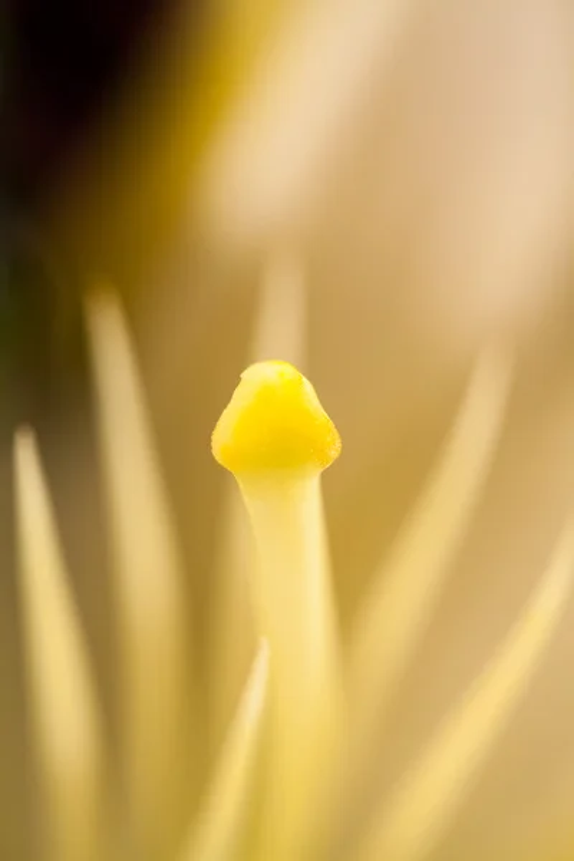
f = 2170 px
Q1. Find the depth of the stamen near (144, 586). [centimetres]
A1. about 5.5 centimetres

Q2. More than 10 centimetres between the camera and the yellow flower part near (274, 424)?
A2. no

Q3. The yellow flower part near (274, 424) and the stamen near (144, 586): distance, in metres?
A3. about 0.008 metres

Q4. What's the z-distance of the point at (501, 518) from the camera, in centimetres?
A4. about 5.8 centimetres

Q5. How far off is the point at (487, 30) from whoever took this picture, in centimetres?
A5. about 5.7 centimetres

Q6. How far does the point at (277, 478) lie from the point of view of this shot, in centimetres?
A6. about 4.9 centimetres

